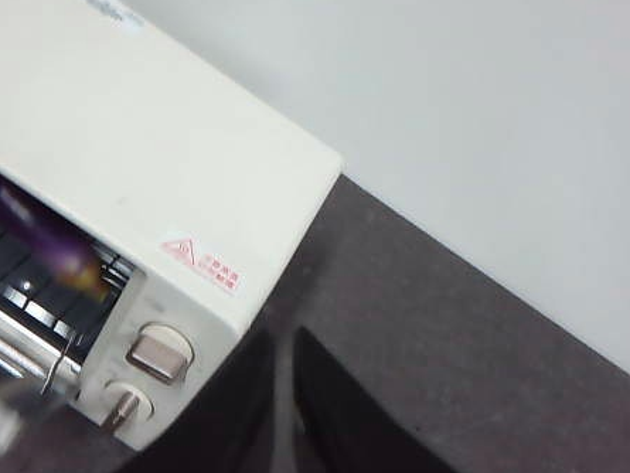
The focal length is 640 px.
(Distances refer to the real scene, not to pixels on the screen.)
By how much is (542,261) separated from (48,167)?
65.3cm

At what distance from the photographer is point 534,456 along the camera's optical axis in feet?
2.320

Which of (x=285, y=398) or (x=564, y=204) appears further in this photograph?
(x=564, y=204)

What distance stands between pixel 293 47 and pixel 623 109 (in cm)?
37.1

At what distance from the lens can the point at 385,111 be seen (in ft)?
2.541

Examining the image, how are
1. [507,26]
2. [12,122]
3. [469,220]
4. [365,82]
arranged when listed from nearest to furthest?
[12,122] → [507,26] → [365,82] → [469,220]

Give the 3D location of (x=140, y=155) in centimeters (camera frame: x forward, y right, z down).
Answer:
(39.6, -11.0, -5.1)

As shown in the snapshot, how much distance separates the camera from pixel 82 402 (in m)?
0.454

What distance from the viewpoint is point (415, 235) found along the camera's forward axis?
849mm

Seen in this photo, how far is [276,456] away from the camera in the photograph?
0.554 meters

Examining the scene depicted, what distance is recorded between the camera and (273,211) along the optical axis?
0.427 meters

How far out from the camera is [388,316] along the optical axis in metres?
0.727

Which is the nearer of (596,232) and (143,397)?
(143,397)

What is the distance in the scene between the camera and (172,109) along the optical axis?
0.438 metres

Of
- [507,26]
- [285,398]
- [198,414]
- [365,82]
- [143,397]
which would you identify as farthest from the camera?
[365,82]

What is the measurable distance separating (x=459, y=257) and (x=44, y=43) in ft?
1.989

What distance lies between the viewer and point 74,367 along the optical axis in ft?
1.435

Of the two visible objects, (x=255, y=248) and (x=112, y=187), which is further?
(x=255, y=248)

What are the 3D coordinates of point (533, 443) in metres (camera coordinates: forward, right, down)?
(0.716, 0.232, 0.221)

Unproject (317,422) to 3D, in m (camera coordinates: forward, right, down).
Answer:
(0.088, 0.000, 0.025)

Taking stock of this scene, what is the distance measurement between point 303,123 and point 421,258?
22.9cm

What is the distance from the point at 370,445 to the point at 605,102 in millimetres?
705

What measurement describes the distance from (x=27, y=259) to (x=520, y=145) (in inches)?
21.42
